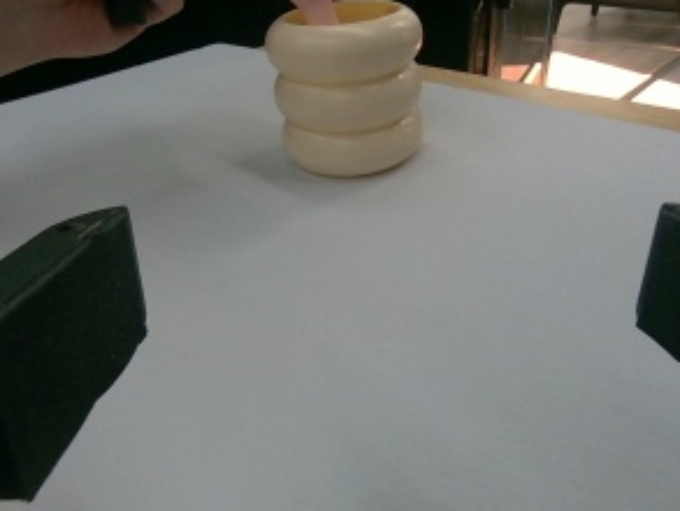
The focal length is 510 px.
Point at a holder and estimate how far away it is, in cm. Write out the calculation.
Position in the image: (346, 98)
Opposite edges: (275, 88), (421, 88)
Span in the image = 421 − 275 = 146 px
True span ≈ 9.6 cm
Distance = focal length × true span ÷ span in the image = 510 × 9.6 ÷ 146 = 33.5 cm
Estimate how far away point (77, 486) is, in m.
0.175
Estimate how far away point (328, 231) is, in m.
0.295
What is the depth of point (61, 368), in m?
0.065
